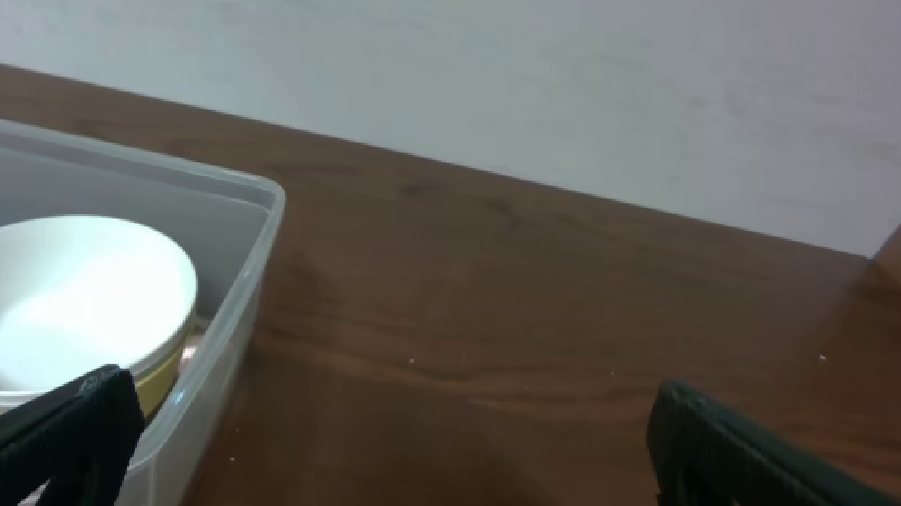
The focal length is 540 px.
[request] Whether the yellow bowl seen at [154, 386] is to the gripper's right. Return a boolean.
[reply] False
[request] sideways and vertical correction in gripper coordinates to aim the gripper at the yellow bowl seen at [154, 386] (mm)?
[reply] 98 millimeters left; 85 millimeters down
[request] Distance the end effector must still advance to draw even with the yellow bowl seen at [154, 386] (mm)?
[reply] 103 millimeters
